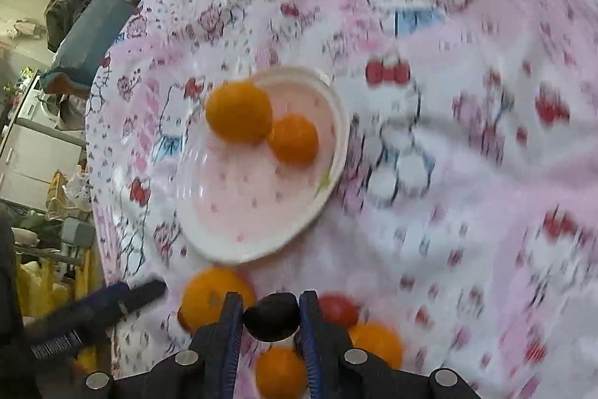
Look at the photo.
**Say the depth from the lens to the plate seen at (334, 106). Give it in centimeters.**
22.9cm.

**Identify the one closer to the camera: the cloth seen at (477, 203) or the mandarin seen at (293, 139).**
The cloth.

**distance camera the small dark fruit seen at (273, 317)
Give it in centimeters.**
11.7cm.

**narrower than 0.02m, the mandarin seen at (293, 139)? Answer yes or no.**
No.

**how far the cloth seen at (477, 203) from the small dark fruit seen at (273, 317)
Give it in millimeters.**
149mm.

